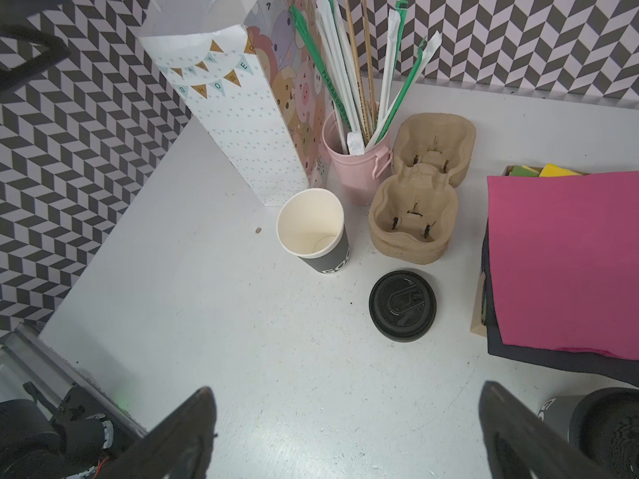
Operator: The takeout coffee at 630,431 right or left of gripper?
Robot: Right
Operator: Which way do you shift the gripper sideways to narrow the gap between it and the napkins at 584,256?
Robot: Right
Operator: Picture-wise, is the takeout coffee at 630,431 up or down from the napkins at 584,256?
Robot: Down
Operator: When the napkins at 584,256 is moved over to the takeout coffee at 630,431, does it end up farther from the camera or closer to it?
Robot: Closer
